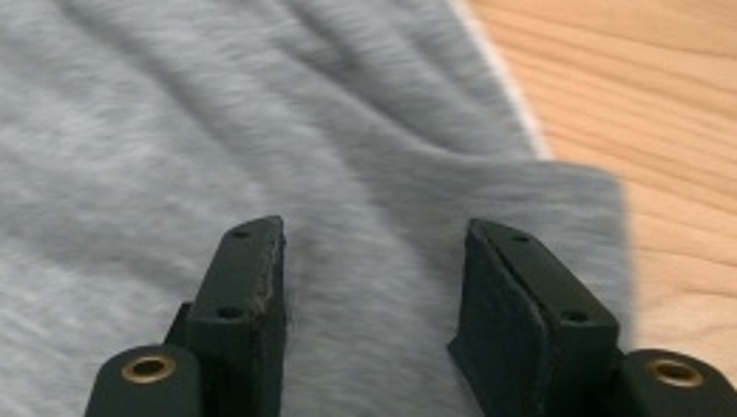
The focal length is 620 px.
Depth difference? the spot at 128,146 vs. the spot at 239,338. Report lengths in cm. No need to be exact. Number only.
5

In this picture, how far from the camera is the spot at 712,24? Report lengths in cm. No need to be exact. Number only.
16

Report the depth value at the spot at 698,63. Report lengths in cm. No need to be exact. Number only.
15

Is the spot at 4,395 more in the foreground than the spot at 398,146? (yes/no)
Yes

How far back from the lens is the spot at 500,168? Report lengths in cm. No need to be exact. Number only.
11

